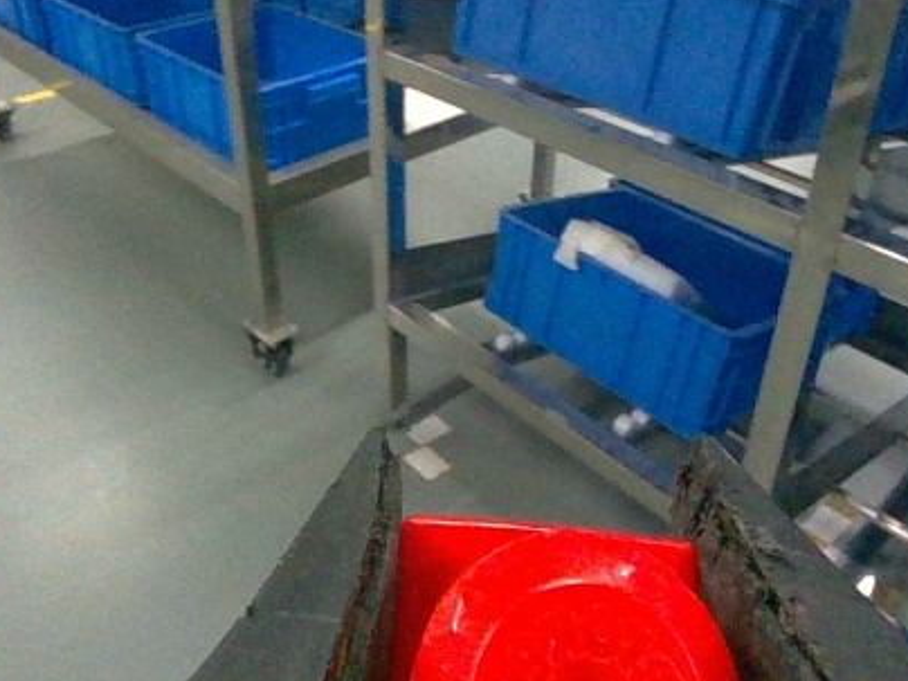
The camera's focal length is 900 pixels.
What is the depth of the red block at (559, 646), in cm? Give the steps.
Actual size: about 2.6 cm
Opposite edges: (414, 646), (727, 646)
Apparent size = 727 - 414 = 313 px
Distance = focal length * actual size / apparent size = 900 * 2.6 / 313 = 7.5 cm
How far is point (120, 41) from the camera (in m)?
1.753
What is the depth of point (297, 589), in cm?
7.2
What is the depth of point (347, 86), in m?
1.586
